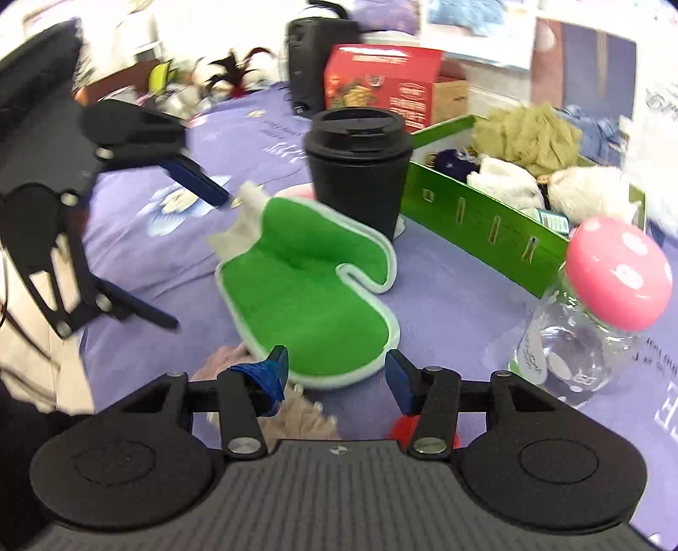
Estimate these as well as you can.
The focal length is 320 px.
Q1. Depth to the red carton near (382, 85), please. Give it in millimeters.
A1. It's roughly 438 millimeters from the lens.

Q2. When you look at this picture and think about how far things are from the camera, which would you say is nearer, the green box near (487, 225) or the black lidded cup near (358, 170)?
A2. The black lidded cup, by the look of it.

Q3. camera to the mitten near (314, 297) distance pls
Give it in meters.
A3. Roughly 0.237 meters from the viewpoint.

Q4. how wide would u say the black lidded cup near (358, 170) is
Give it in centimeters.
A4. 7.5 centimeters wide.

